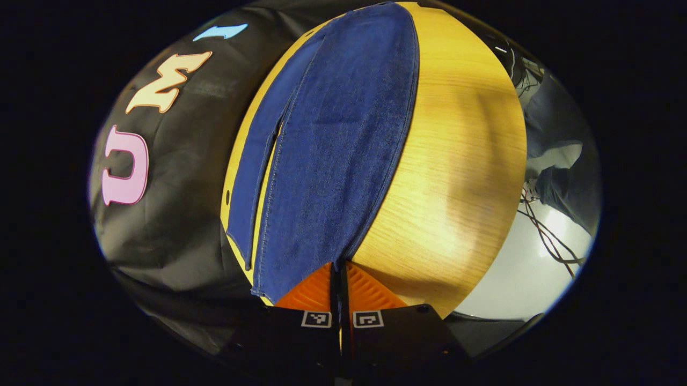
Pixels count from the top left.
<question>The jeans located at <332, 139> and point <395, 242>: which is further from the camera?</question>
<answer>The jeans located at <332, 139>, I'd say.</answer>
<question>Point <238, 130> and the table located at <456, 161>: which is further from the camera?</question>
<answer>Point <238, 130>, I'd say.</answer>
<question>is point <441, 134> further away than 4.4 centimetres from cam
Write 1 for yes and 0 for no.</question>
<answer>1</answer>
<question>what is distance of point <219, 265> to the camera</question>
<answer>Looks like 56.2 centimetres.</answer>
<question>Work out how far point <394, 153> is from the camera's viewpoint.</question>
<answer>Looks like 10.9 centimetres.</answer>
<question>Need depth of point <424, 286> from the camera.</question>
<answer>The camera is 8.8 centimetres from point <424, 286>.</answer>
